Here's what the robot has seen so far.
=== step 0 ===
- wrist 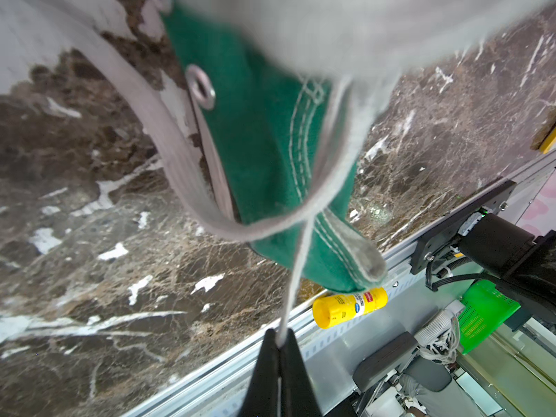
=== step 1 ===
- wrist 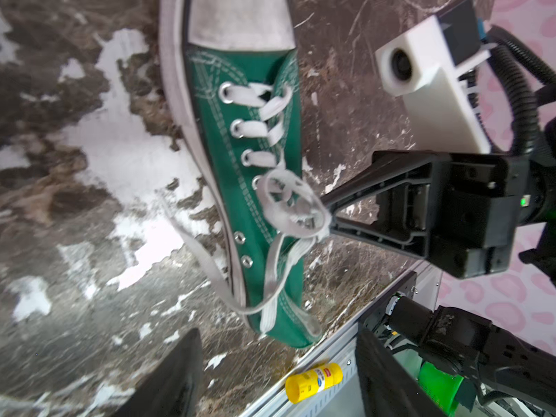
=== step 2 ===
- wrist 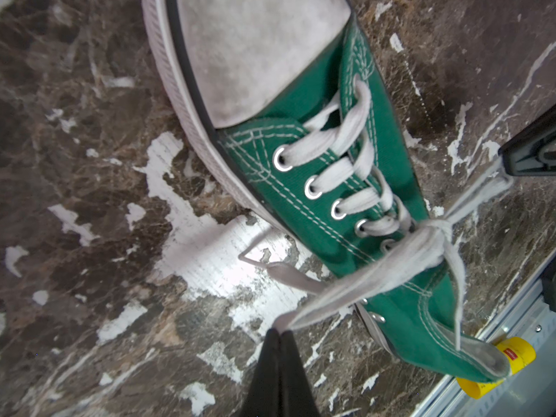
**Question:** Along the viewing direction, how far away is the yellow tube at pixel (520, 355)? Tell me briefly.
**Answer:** Depth: 25.9 centimetres.

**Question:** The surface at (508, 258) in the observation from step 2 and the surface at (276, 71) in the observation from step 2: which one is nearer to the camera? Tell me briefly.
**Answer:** Closer: the surface at (276, 71) in the observation from step 2

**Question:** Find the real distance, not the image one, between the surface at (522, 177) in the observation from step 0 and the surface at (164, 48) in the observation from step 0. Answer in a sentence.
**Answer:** That's roughly 51.2 centimetres.

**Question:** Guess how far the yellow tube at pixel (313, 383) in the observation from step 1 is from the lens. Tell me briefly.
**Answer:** About 29.7 centimetres from the camera.

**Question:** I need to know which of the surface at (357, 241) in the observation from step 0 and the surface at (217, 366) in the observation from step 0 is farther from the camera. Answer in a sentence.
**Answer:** It would be the surface at (217, 366) in the observation from step 0.

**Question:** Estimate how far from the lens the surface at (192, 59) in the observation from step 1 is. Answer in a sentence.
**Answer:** That's 11.5 centimetres.

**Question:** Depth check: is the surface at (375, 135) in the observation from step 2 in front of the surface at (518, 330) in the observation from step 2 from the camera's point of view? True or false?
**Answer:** True

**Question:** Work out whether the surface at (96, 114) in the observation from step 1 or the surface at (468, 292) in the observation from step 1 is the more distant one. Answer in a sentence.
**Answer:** The surface at (468, 292) in the observation from step 1 is further.

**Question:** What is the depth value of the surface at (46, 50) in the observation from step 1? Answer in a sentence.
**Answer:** The depth is 10.7 centimetres.

